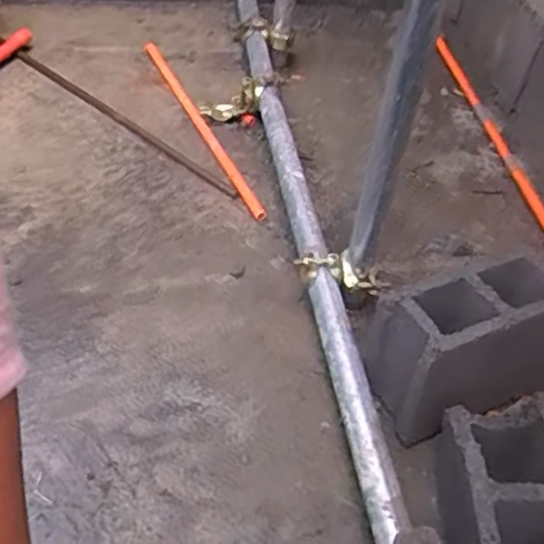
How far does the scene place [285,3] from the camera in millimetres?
1610

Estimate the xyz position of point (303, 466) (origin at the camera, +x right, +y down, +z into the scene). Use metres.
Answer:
(0.043, 0.269, 0.940)

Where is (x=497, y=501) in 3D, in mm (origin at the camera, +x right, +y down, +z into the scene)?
(243, 248, 736)

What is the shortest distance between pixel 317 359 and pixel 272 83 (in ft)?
2.178

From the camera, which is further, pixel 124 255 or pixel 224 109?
pixel 224 109

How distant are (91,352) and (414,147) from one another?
2.687 ft

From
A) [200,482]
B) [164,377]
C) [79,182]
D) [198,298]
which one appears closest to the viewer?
[200,482]

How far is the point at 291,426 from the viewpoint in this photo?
0.975 meters

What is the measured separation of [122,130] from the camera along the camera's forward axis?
1.422m

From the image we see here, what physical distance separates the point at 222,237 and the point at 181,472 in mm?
473

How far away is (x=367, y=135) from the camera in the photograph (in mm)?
1437

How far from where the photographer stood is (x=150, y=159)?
1375 mm

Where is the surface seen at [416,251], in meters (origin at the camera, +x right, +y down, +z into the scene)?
(0.264, -0.037, 1.246)

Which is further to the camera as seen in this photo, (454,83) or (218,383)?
(454,83)

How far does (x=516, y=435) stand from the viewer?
906mm

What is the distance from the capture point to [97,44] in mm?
1727

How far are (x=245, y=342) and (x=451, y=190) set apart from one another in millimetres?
601

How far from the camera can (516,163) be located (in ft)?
4.676

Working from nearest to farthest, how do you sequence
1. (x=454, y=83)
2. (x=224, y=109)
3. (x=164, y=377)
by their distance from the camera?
1. (x=164, y=377)
2. (x=224, y=109)
3. (x=454, y=83)

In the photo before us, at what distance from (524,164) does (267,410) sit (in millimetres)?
833

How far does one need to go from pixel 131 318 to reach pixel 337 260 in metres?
0.345

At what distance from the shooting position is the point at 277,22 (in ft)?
5.286

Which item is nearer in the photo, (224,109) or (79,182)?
(79,182)
